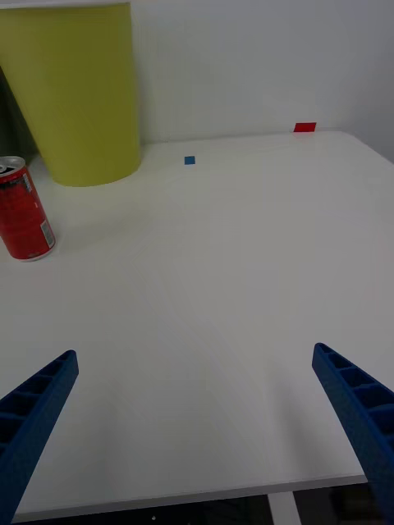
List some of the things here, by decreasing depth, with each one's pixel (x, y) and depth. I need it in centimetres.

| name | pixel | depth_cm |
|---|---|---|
| red tape piece | [308, 126] | 66.9 |
| blue tape square | [190, 160] | 58.1 |
| yellow bin | [70, 71] | 40.3 |
| red soda can | [25, 230] | 34.0 |

